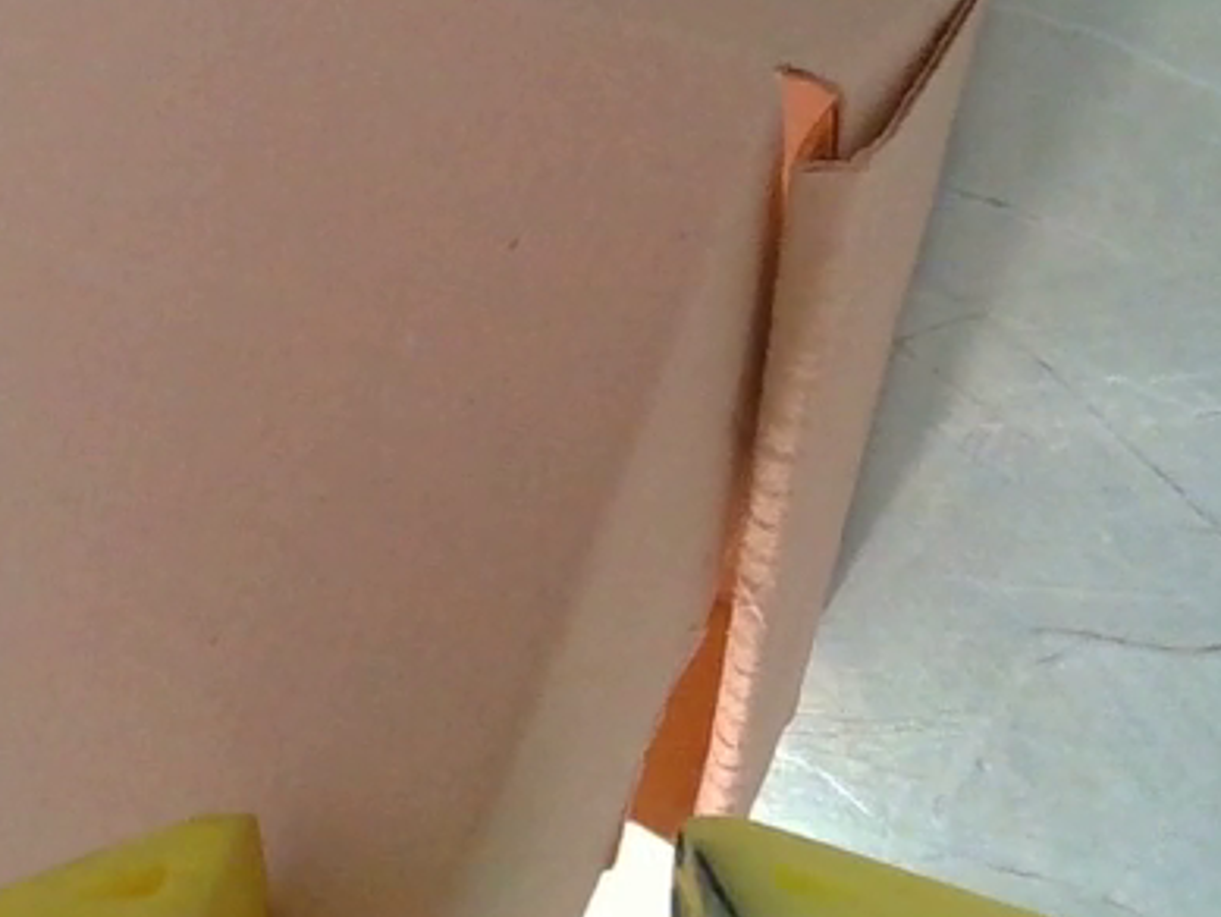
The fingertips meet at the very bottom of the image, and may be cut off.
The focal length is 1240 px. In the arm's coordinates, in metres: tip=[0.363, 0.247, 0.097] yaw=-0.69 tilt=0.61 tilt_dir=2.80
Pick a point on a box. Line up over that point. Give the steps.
Box: pixel (183, 384)
Spot straight below the gripper: (466, 881)
Offset right in the image ≈ -0.038 m
Offset up in the image ≈ 0.023 m
Image right, in the arm's axes = (cos(yaw), sin(yaw)) = (cos(-0.69), sin(-0.69)) = (0.771, -0.637)
Image up, in the arm's axes = (-sin(yaw), cos(yaw)) = (0.637, 0.771)
Move = offset right × image right + offset up × image up = -0.038 × (0.771, -0.637) + 0.023 × (0.637, 0.771) = (-0.015, 0.042) m
Goal = tip + move = (0.363, 0.247) + (-0.015, 0.042) = (0.348, 0.289) m
Length of the move = √((-0.015)² + 0.042²) = 0.045 m
Lined up already (within 0.02 m)? 0.045 ≥ 0.02, so no
